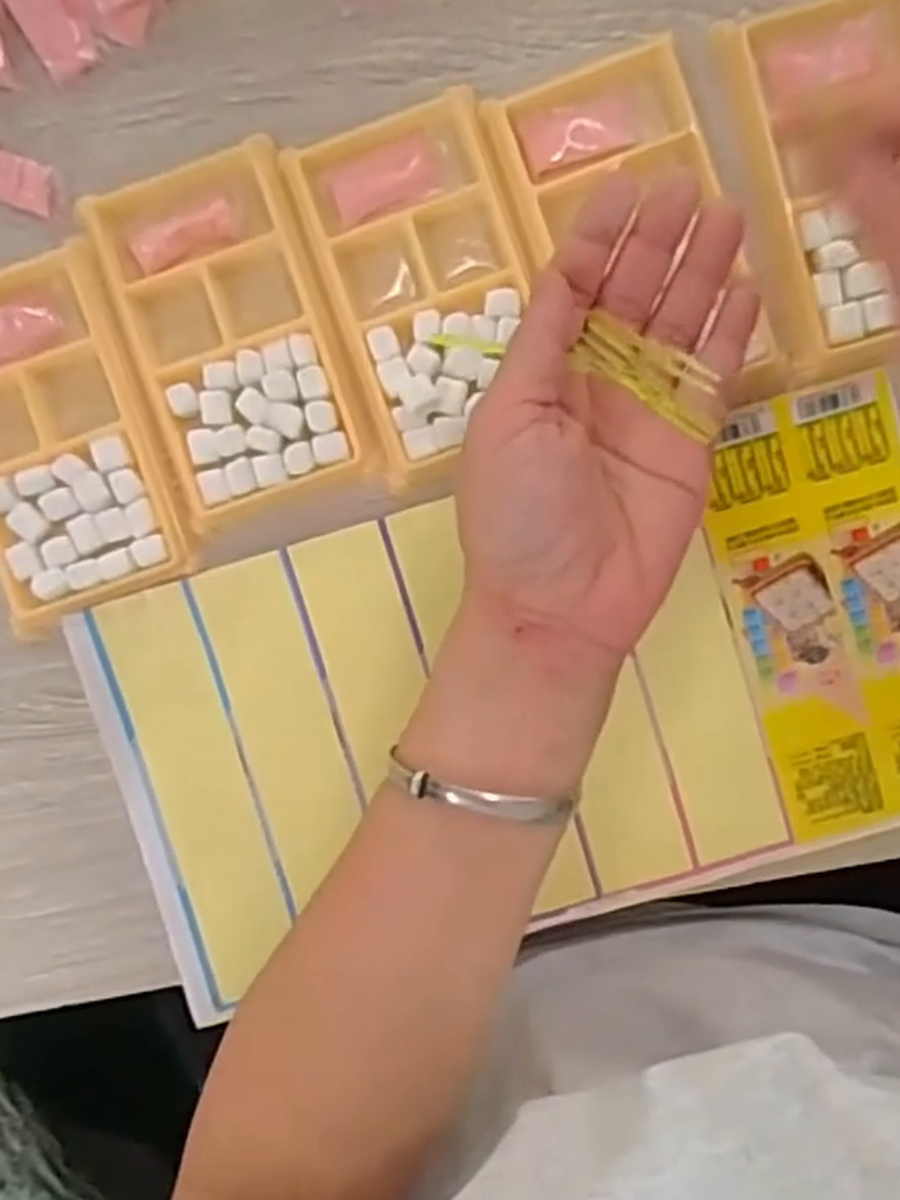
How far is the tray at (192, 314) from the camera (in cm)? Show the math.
Edges: (179, 167), (300, 494)
True span ≈ 13.5 cm
Span in the image = √((300 - 179)² + (494 - 167)²) = 349 px
Focal length ≈ 960 px
Distance = focal length × true span / span in the image = 960 × 13.5 / 349 = 37.1 cm
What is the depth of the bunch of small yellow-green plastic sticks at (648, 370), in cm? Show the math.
Edges: (581, 329), (723, 417)
True span ≈ 5.4 cm
Span in the image = √((723 - 581)² + (417 - 329)²) = 167 px
Distance = focal length × true span / span in the image = 960 × 5.4 / 167 = 31.0 cm
